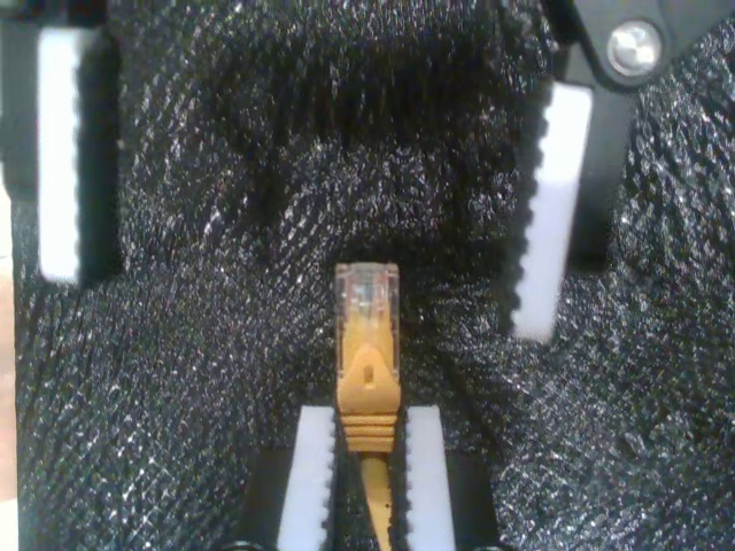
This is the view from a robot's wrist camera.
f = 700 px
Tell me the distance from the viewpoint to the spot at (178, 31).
about 17 in
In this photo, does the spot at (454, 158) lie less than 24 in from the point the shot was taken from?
yep
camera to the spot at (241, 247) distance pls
about 16 in
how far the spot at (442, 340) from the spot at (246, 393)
about 5 in
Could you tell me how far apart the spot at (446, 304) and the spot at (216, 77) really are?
about 8 in
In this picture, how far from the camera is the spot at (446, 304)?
about 15 in
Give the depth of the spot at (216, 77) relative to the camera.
about 16 in
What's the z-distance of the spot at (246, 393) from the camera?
about 16 in
